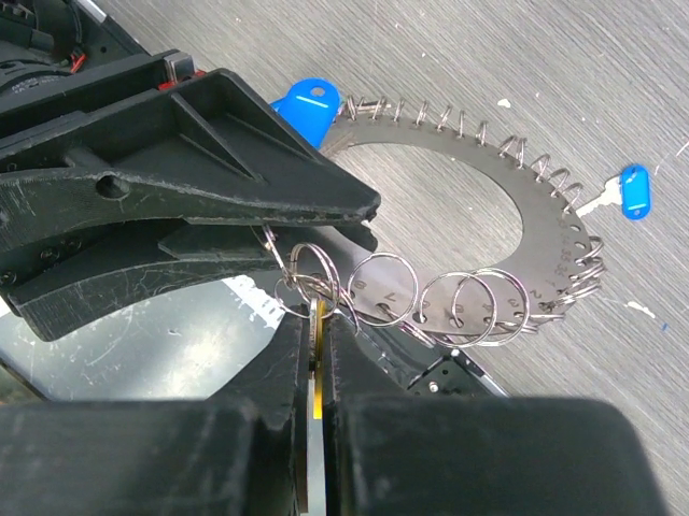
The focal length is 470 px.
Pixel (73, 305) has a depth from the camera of 15.6 cm.
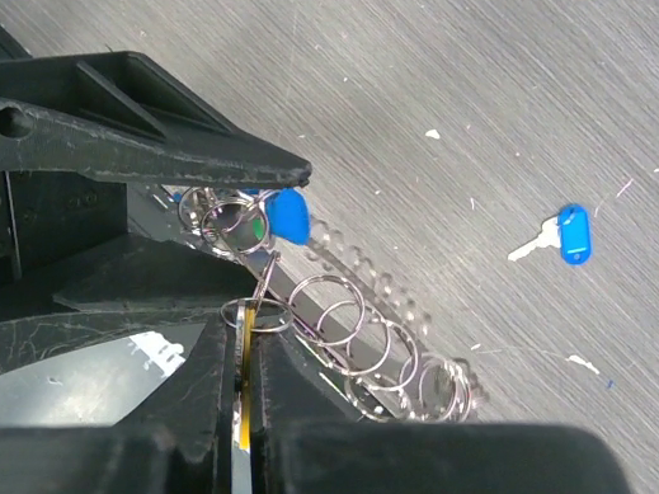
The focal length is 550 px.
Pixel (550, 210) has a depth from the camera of 46.9 cm.
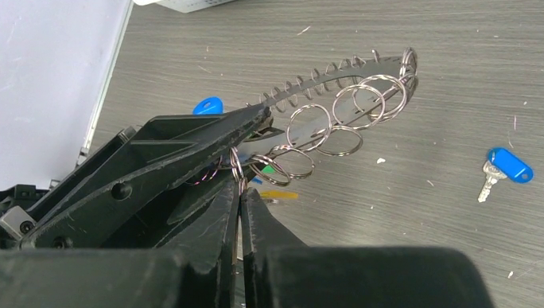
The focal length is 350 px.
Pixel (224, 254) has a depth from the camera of 8.4 cm.
